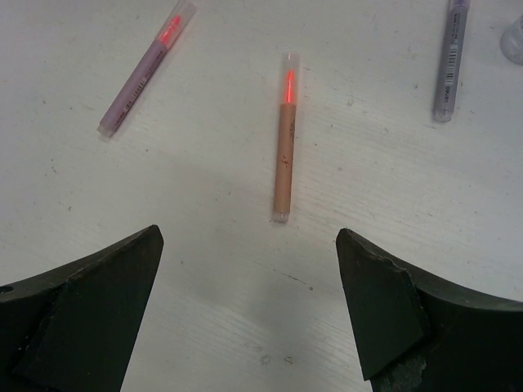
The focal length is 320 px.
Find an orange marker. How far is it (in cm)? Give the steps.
Location: (283, 155)
Opposite edges: (280, 222), (291, 53)
Size in the image = sqrt((291 - 280)^2 + (222 - 53)^2) = 169 px
Physical size: about 12.3 cm
Depth = focal length * physical size / size in the image = 320 * 12.3 / 169 = 23.3 cm
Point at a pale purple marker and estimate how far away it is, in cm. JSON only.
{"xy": [142, 73], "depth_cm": 23.6}
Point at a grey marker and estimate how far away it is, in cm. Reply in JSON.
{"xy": [452, 61], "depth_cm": 21.3}
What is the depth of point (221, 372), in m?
0.211
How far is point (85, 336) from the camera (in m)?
0.088
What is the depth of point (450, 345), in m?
0.062
